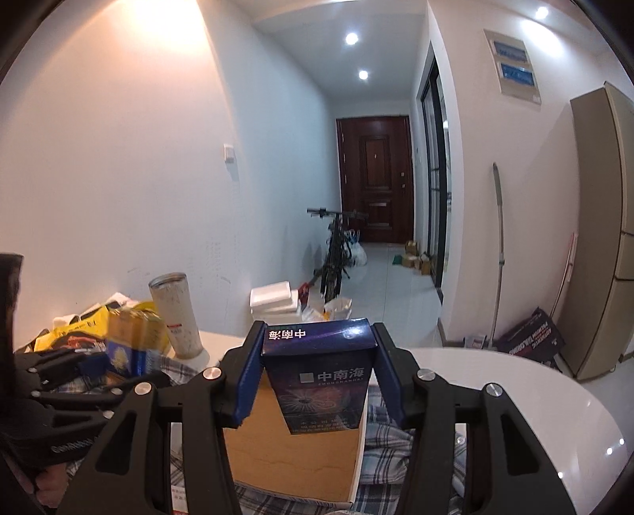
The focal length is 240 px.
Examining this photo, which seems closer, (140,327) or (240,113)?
(140,327)

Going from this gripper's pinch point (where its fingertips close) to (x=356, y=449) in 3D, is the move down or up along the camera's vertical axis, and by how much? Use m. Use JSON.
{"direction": "down", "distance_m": 0.189}

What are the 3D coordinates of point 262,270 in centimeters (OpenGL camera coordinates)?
(-37.1, -3.9, -164.8)

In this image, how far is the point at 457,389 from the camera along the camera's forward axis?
0.068 metres

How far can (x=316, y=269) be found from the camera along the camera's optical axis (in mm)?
2802

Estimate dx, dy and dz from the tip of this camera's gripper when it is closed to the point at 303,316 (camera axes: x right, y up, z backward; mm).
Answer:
(-94, -337, -1610)

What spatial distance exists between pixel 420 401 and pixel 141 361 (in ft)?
0.598

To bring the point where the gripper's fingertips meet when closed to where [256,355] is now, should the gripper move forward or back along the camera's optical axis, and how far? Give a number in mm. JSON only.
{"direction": "back", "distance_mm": 35}

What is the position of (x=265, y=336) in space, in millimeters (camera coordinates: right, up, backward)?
(-23, -33, -106)

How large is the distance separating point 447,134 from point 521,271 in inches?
55.82

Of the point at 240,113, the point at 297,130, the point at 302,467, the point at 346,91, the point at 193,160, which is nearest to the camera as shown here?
the point at 302,467

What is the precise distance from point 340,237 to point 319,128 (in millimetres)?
1500

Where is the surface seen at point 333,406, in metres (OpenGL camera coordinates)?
(0.010, -0.080, -0.121)

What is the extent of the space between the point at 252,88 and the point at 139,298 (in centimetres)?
144.5

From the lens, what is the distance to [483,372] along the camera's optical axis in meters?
0.328

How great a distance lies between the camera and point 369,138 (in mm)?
3533

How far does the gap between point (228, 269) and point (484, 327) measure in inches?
62.95

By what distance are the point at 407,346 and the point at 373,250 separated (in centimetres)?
241.6

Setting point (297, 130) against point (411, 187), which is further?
point (411, 187)

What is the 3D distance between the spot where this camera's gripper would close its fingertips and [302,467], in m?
0.222

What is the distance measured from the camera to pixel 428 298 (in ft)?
7.060

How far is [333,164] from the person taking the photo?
3446 millimetres

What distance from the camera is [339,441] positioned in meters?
0.247

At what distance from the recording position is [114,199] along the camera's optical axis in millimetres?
594

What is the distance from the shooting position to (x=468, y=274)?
1.219 metres

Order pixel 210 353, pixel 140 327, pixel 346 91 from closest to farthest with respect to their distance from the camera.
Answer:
pixel 140 327, pixel 210 353, pixel 346 91

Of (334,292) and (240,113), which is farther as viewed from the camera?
(334,292)
